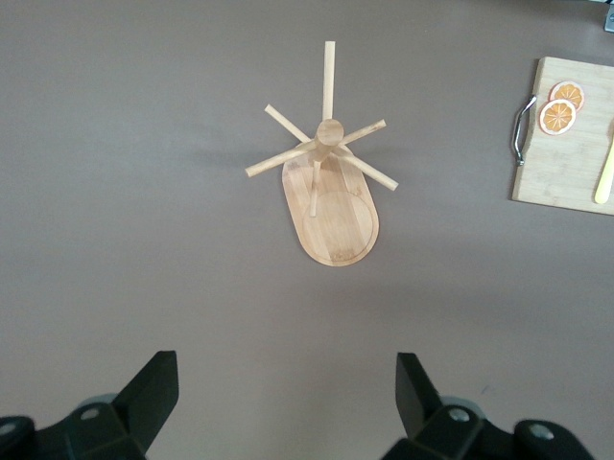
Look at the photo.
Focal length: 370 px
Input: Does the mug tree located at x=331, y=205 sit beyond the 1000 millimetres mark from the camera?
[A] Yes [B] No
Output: B
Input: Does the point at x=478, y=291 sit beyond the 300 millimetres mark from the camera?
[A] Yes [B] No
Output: A
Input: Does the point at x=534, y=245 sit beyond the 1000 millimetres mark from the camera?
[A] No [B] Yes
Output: A
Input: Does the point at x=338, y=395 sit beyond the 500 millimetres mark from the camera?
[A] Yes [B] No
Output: A
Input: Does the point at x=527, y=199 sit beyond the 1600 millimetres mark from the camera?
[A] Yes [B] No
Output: B
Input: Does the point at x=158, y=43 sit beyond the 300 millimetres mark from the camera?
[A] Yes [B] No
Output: A
